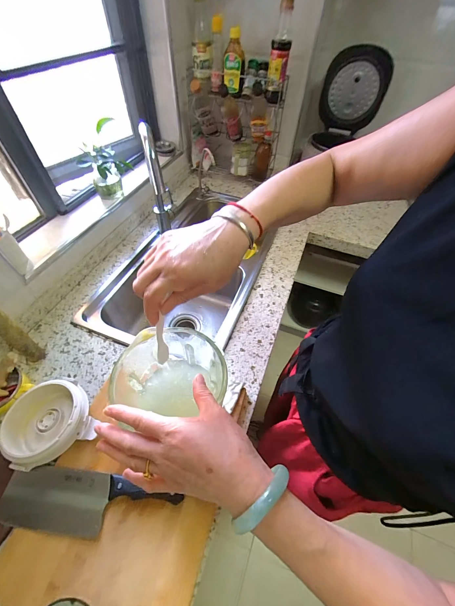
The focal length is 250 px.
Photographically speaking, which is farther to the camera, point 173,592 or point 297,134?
point 297,134

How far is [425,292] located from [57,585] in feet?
1.964

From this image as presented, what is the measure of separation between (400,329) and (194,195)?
3.093 ft

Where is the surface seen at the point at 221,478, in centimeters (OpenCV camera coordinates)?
(-0.5, 15.2, 21.5)

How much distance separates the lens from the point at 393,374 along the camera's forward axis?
22.6 cm

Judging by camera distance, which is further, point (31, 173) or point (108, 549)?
point (31, 173)

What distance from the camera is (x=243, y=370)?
0.585 meters

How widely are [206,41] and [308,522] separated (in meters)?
1.186

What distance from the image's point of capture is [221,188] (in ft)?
3.598

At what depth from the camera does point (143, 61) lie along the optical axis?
83.8 cm

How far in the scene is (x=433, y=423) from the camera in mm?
187

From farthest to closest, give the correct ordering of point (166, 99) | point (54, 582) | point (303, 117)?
1. point (303, 117)
2. point (166, 99)
3. point (54, 582)

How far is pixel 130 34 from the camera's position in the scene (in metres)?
0.780

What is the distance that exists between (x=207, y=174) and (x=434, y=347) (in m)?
1.121

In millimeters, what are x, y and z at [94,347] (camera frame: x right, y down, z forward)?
(-324, 109, 607)

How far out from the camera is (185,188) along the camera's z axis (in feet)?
3.566

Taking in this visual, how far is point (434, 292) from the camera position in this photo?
0.206 metres

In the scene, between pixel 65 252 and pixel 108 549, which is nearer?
pixel 108 549

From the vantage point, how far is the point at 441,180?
0.740 feet

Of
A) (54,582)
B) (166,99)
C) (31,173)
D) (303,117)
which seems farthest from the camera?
(303,117)

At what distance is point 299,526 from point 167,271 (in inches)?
9.72

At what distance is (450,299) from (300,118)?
116.9 centimetres

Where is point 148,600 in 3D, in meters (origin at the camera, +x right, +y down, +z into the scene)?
(-0.112, 0.420, 0.347)
